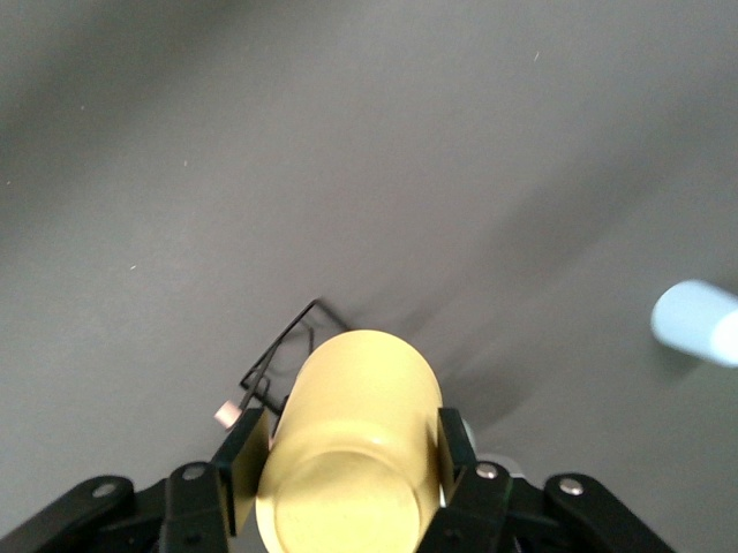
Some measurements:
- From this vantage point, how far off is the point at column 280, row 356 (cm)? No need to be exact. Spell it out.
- Fifty-one centimetres
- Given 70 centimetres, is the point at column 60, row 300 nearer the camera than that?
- Yes
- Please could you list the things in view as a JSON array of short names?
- ["yellow cup", "light blue cup", "black wire object", "black gripper fingers", "grey surface"]
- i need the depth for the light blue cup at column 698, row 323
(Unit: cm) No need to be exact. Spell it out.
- Forty-four centimetres
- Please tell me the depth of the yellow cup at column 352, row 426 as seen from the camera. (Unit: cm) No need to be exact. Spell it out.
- Fourteen centimetres
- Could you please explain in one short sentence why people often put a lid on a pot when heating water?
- A lid keeps the heat in, so the water boils sooner.
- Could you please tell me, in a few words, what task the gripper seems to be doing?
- Grasping or moving a cup.
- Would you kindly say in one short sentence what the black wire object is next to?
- The black wire object is next to the yellow cup, partly behind it.
